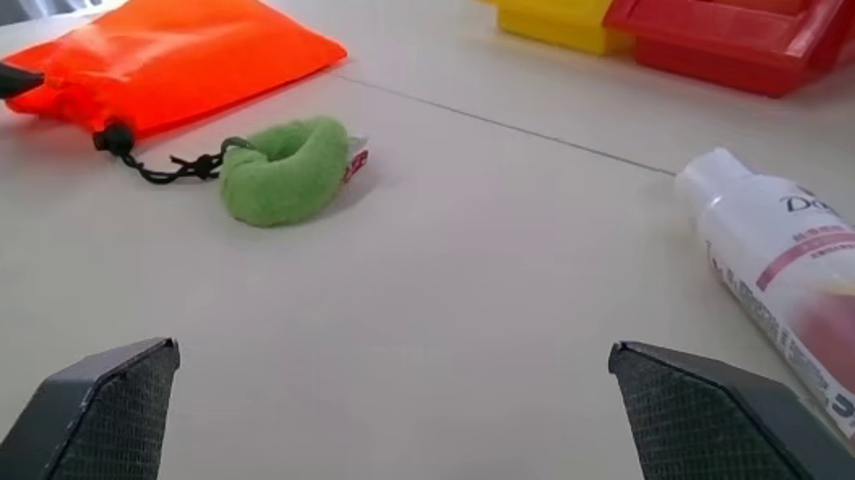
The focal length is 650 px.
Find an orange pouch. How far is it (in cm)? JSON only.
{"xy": [193, 46], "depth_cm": 39.2}
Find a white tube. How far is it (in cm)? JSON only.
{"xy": [789, 257], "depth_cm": 19.5}
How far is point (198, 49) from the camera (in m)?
0.390
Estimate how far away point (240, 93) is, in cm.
39.9
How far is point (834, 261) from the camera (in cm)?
18.5
